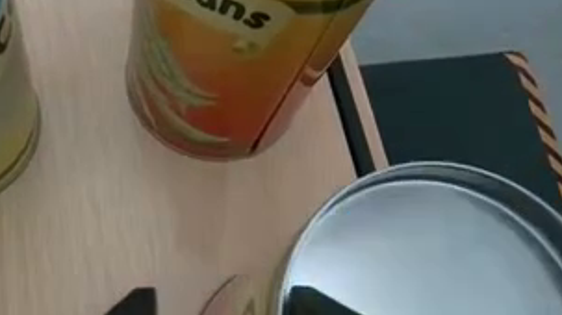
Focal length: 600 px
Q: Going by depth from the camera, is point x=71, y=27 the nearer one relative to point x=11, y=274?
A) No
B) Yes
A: A
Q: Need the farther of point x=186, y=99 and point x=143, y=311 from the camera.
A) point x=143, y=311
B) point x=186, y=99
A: B
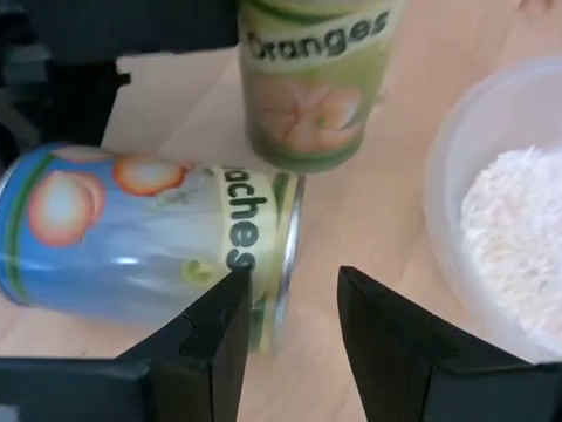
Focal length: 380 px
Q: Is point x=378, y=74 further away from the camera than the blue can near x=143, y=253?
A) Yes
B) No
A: A
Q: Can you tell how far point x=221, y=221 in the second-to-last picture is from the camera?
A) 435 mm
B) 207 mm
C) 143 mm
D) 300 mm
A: B
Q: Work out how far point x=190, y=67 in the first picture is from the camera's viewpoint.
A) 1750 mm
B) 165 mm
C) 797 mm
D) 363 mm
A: B
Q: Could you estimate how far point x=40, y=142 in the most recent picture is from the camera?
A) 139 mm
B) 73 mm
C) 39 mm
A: A
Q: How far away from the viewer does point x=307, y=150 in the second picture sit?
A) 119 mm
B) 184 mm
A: B
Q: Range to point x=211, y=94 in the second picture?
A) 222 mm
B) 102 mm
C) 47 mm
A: A
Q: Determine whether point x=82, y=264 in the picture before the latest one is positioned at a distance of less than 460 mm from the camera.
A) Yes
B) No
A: A
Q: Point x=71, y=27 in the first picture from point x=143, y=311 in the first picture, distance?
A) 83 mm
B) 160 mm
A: B
